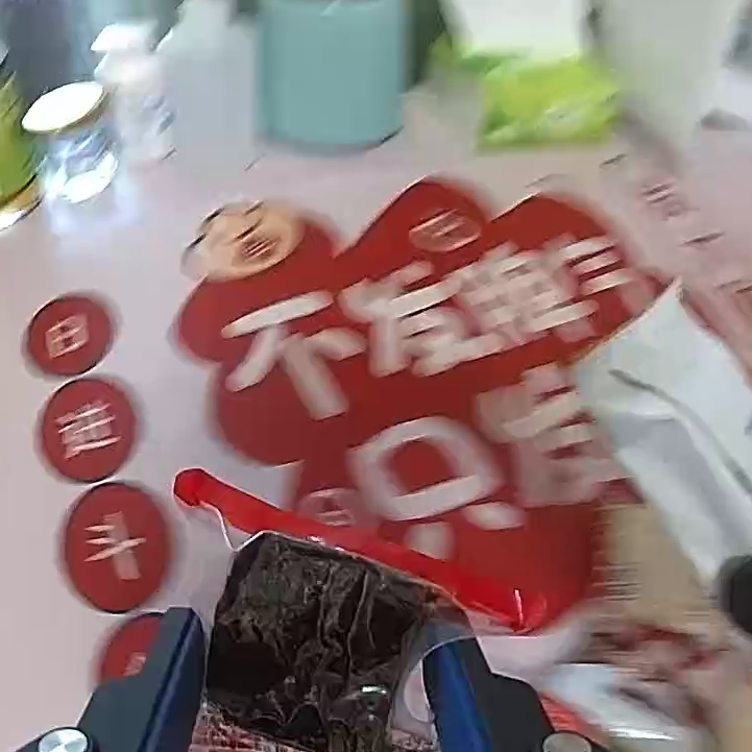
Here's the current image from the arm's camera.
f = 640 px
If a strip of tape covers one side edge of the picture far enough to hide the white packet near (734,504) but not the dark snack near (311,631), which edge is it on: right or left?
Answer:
right
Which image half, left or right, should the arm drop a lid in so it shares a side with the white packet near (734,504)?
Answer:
right
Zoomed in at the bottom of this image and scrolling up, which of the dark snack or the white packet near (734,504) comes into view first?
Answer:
the dark snack
